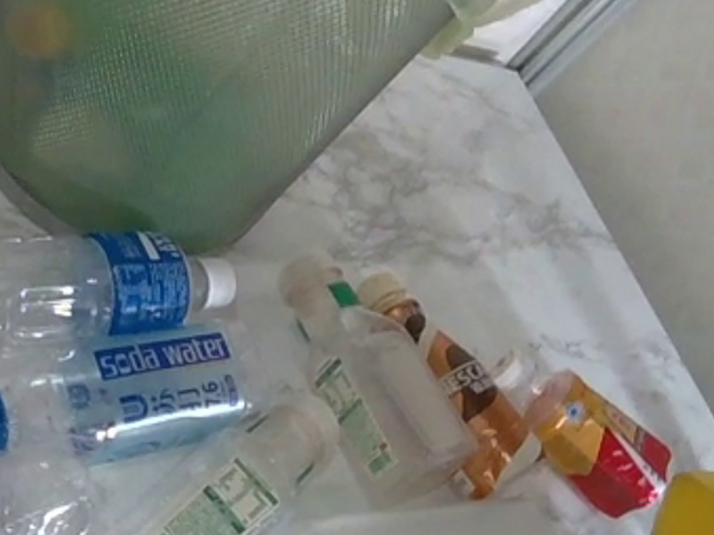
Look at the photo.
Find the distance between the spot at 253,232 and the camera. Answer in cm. That's 57.8 cm.
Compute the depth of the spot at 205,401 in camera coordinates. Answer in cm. Depth: 41.3 cm.
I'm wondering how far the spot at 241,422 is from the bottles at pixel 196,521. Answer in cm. Best guess: 7.5 cm.
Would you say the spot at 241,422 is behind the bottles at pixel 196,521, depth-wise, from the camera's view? yes
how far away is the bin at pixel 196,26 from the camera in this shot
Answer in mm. It's about 355 mm away.
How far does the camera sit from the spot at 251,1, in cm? About 34.5 cm.
